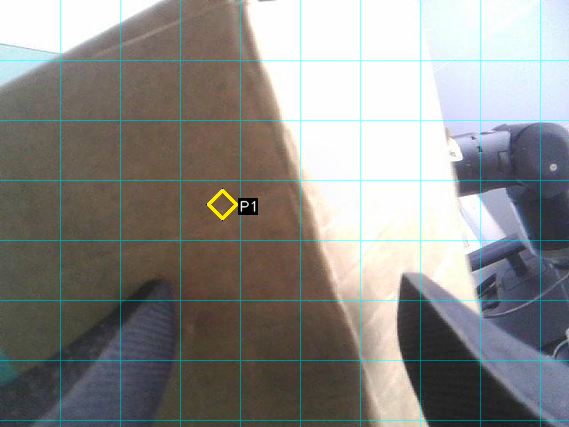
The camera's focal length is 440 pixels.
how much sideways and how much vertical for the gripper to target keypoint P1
1.6cm left, then 3.0cm up
